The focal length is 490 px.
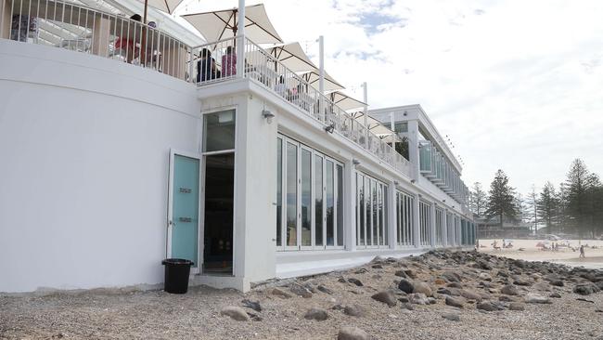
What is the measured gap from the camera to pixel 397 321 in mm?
7410

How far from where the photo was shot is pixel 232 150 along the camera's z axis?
8773 mm

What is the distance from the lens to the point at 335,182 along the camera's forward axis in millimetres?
13609

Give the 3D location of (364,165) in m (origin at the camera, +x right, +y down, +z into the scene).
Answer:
(2.00, -0.13, 15.70)

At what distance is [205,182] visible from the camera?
941cm

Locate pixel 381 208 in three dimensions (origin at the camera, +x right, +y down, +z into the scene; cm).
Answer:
(297, 142, 1819)

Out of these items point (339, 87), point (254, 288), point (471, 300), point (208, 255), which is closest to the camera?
point (254, 288)

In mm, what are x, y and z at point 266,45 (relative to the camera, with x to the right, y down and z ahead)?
(-1194, -4249, 16859)

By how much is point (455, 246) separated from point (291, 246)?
2779 cm

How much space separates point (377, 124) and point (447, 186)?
11260 mm

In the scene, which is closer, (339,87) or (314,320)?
(314,320)

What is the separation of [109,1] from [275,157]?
7286mm

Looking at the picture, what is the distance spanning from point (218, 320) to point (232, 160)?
4553mm

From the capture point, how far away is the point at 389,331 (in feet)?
22.0

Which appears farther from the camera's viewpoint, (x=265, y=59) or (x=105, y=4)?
(x=105, y=4)

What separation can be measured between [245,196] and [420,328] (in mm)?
3508

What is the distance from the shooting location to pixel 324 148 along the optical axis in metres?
12.5

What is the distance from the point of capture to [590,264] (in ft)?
97.2

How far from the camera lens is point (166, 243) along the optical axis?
818cm

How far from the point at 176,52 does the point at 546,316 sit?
8.60 m

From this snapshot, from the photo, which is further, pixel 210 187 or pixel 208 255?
pixel 208 255

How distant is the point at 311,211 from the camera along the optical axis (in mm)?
11688

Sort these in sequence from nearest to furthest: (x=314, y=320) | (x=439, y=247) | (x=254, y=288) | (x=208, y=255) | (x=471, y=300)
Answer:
1. (x=314, y=320)
2. (x=254, y=288)
3. (x=471, y=300)
4. (x=208, y=255)
5. (x=439, y=247)
